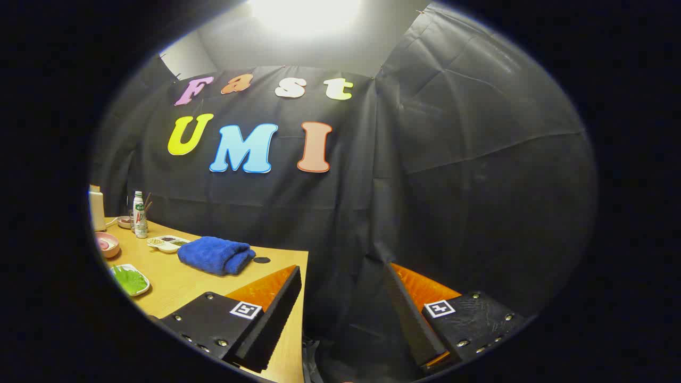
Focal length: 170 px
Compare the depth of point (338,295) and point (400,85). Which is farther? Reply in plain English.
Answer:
My answer is point (338,295).
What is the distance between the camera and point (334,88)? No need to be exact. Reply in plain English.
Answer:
Depth: 643 mm.
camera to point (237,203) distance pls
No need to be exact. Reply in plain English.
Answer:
614 mm.
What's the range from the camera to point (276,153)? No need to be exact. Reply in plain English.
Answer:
645 mm or so.
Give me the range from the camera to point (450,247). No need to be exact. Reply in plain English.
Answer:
Looks like 453 mm.
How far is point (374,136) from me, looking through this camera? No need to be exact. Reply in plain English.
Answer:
Point (374,136) sits about 685 mm away.
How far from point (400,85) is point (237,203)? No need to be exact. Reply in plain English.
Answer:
That's roughly 822 mm.
